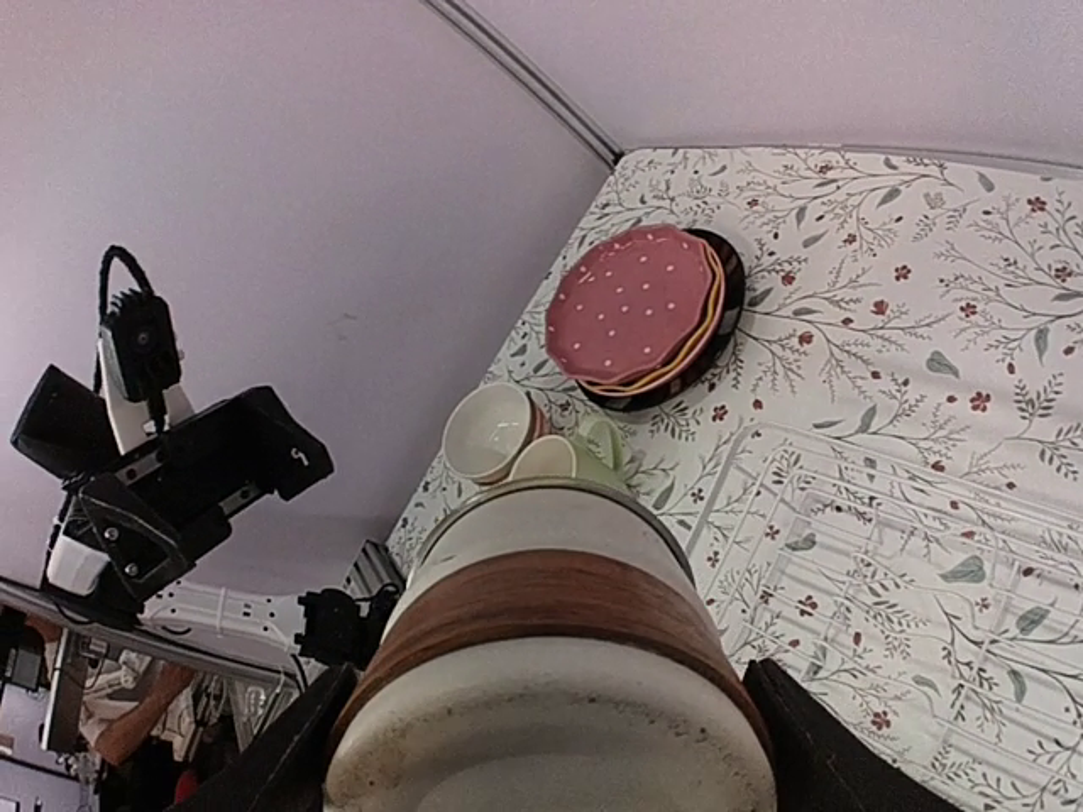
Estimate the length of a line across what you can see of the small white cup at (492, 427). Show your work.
Real size ~ 11.6 cm
Edges: (454, 471), (525, 392)
Apparent size = sqrt((525 - 454)**2 + (471 - 392)**2) = 106 px
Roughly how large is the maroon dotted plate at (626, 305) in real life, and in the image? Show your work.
Real size ~ 19.3 cm
Edges: (566, 374), (689, 235)
Apparent size = sqrt((689 - 566)**2 + (374 - 235)**2) = 186 px
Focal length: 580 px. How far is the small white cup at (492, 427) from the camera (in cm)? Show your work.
Distance = focal length * real size / apparent size = 580 * 11.6 / 106 = 63.5 cm
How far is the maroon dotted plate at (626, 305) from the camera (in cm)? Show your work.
Distance = focal length * real size / apparent size = 580 * 19.3 / 186 = 60.2 cm
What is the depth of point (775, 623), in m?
0.389
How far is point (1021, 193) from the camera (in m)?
0.356
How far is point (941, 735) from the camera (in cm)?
26.6
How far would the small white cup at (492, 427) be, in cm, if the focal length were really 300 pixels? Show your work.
Distance = focal length * real size / apparent size = 300 * 11.6 / 106 = 32.8 cm
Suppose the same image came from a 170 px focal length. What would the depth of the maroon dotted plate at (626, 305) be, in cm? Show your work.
Distance = focal length * real size / apparent size = 170 * 19.3 / 186 = 17.6 cm
